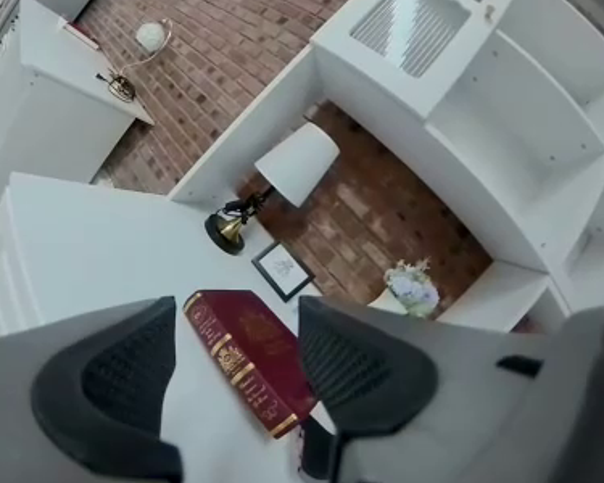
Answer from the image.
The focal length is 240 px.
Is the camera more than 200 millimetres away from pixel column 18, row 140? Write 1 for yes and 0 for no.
1

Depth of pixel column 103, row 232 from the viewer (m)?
Roughly 0.303 metres from the viewpoint.

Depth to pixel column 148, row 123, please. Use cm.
The depth is 83.5 centimetres.

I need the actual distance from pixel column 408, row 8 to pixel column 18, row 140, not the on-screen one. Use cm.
Roughly 121.9 centimetres in a straight line.

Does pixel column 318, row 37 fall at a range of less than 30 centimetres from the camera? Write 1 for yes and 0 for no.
0

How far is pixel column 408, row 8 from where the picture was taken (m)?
I'd say 0.388 metres.

